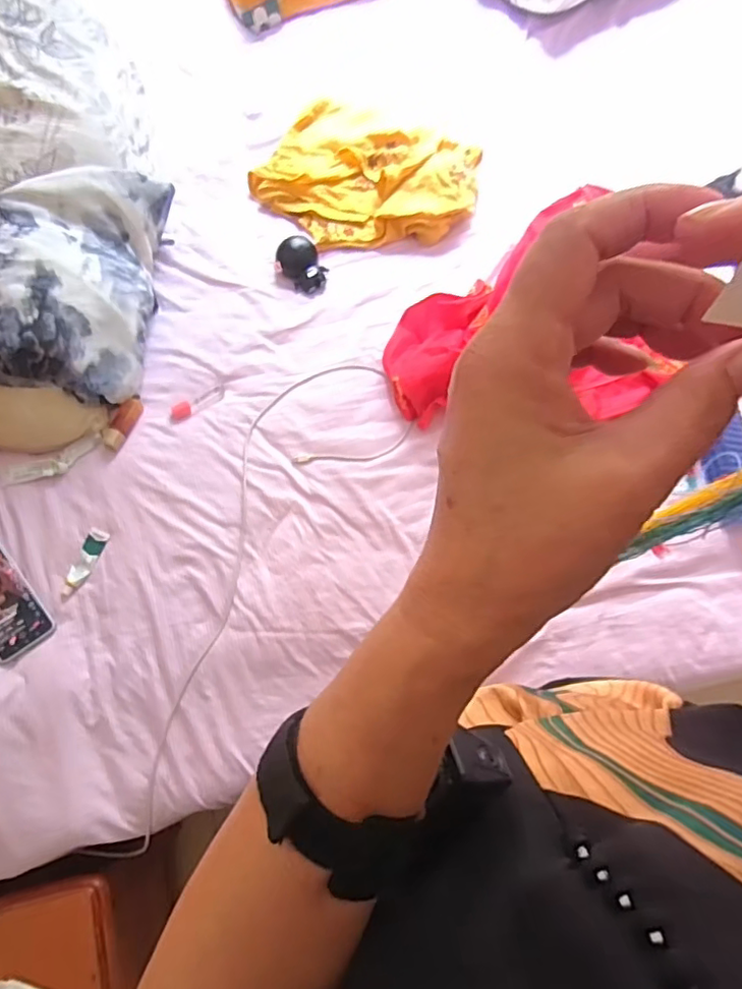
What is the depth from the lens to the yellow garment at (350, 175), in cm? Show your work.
Edge pixels: (270, 156), (469, 217)
True span parallel to the image plane ≈ 34.0 cm
Apparent span = √((469 - 270)² + (217 - 156)²) = 208 px
Focal length ≈ 570 px
Distance = focal length × true span / apparent span = 570 × 34.0 / 208 = 93.2 cm
